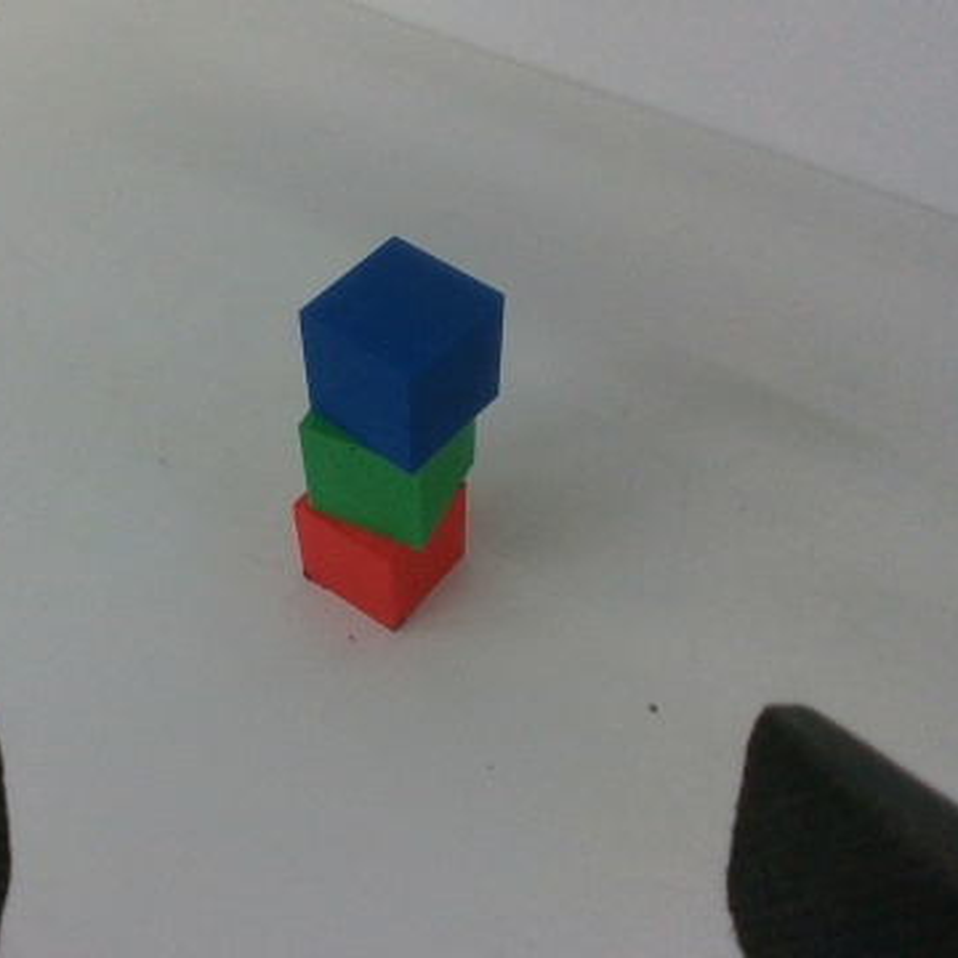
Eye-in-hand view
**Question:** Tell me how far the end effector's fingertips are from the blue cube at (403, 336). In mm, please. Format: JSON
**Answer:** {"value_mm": 281}

